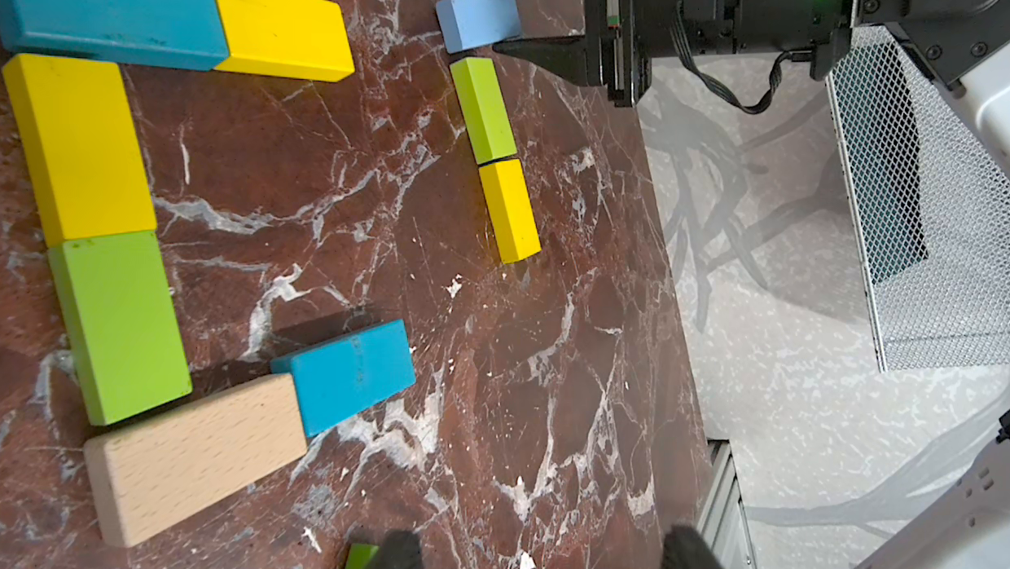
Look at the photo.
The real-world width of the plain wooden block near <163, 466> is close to 3.0 centimeters.
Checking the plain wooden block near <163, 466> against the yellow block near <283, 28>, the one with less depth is the plain wooden block.
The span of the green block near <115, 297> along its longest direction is 4.9 centimeters.
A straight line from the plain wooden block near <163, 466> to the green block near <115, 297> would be 4.9 centimeters long.
